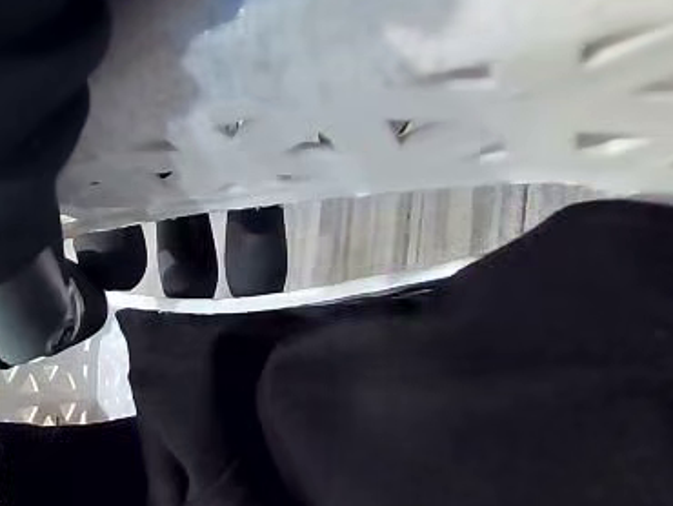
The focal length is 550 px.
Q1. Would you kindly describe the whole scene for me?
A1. This is a close-up view around a white plastic basket with small triangular openings in its surface. Dark fabric fills much of the foreground, and a streaked grey-brown surface shows through the gaps in the basket. Part of a dark, shiny object is visible at the left edge.

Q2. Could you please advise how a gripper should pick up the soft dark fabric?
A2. Pinch a loose fold gently

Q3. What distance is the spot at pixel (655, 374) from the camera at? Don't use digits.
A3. Ten centimetres.

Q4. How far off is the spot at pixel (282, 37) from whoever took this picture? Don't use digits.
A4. Six centimetres.

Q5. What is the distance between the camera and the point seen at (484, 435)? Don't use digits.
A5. Eleven centimetres.

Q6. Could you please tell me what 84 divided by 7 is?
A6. 12

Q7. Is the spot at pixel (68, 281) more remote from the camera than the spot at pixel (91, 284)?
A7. No.

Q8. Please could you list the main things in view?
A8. White perforated basket, dark fabric, streaked grey-brown surface, dark shiny object

